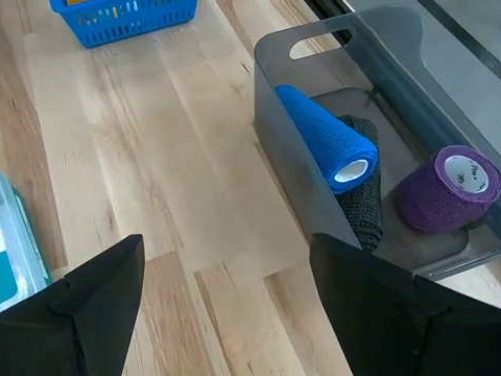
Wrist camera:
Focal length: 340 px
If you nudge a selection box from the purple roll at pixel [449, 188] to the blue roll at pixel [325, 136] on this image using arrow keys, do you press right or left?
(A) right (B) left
(B)
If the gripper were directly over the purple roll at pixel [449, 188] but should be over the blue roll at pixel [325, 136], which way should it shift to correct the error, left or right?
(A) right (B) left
(B)
